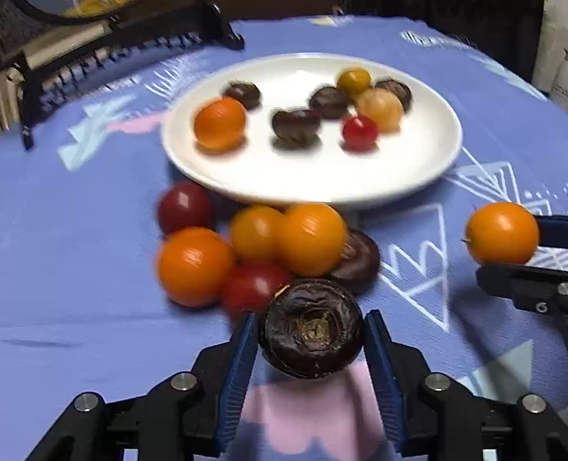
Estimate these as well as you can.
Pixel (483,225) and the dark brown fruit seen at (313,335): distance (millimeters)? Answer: 93 mm.
